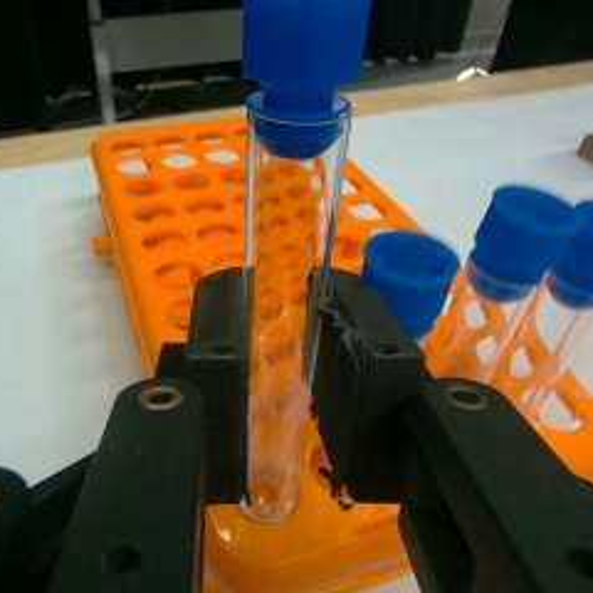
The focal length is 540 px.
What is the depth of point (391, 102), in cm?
52.2
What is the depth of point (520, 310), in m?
0.107
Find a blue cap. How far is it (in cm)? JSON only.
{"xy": [529, 223], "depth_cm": 9.3}
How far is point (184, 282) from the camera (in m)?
0.200
